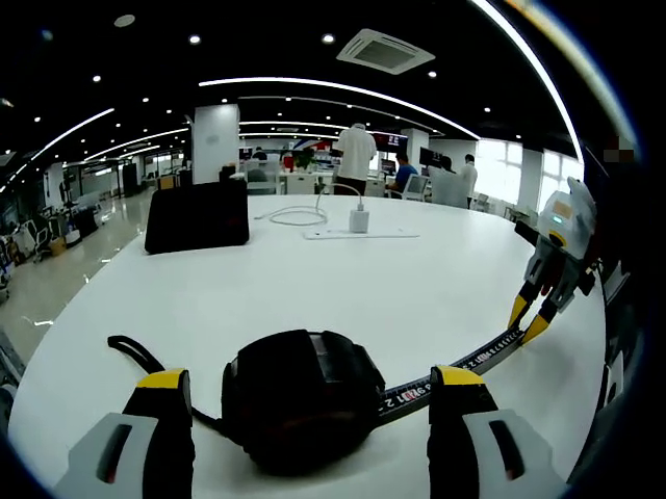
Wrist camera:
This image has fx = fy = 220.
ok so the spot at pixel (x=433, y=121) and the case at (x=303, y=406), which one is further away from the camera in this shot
the spot at pixel (x=433, y=121)
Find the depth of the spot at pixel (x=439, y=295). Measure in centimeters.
roughly 27.8 cm
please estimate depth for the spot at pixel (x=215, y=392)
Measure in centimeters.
roughly 13.9 cm
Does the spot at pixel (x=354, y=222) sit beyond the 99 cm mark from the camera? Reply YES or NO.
NO
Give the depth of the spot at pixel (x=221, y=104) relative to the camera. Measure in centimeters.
roughly 395.9 cm
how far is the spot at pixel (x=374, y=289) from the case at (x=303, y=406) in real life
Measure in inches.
roughly 9.4 in
